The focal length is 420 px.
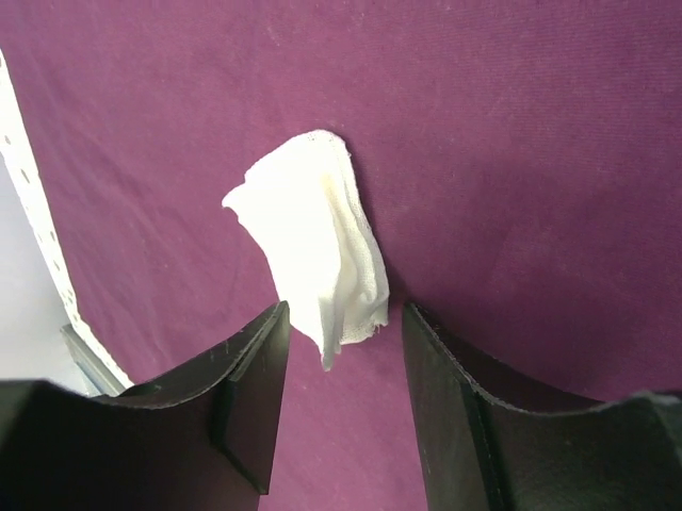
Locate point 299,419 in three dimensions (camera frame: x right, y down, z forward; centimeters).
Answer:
(-2.9, 9.2, 24.5)

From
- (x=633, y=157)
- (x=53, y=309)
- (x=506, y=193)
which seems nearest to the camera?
(x=633, y=157)

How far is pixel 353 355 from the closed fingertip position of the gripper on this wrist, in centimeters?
4.2

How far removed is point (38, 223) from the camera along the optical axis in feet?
1.66

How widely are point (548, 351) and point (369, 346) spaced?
2.88 inches

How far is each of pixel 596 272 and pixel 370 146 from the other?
7.4cm

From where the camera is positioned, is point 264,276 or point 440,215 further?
point 264,276

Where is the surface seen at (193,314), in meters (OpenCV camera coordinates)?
(-0.107, 0.036, 0.285)

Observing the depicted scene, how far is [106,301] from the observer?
1.389 feet

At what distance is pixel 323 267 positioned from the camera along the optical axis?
14.1 centimetres

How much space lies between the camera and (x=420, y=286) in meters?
0.14

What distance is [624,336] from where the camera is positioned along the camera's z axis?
0.345 ft

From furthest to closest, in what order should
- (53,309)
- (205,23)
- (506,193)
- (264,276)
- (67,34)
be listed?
1. (53,309)
2. (67,34)
3. (264,276)
4. (205,23)
5. (506,193)

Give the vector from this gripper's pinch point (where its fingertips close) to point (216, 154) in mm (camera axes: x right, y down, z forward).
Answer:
(-59, -67, 41)

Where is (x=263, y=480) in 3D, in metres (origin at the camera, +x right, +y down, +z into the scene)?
(-0.022, 0.056, 0.106)

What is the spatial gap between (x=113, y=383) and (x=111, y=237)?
0.36m

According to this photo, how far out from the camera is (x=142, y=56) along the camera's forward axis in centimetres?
19.9

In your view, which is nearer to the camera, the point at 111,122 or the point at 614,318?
the point at 614,318

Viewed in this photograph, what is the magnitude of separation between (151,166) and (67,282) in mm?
396

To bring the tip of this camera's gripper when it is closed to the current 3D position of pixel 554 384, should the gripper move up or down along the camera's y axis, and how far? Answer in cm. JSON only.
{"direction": "down", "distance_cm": 1.9}

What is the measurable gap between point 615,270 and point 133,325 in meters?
0.40

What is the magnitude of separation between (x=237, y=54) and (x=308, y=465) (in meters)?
0.23

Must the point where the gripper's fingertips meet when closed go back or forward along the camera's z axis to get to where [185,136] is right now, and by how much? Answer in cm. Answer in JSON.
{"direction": "forward", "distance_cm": 5.2}

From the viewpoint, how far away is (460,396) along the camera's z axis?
0.07 meters

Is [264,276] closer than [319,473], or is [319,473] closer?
[264,276]

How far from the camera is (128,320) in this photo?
0.40 m

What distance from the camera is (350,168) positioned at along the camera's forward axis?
13.8cm
